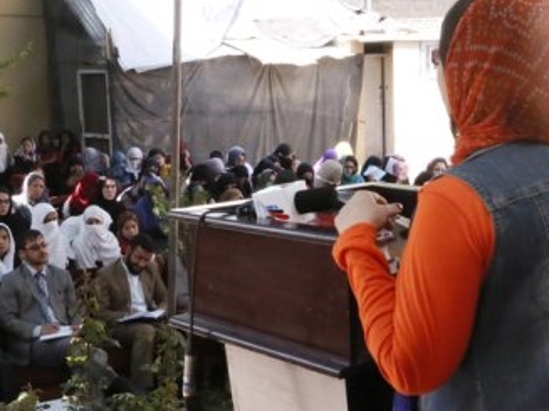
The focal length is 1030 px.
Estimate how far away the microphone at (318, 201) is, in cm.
199.5
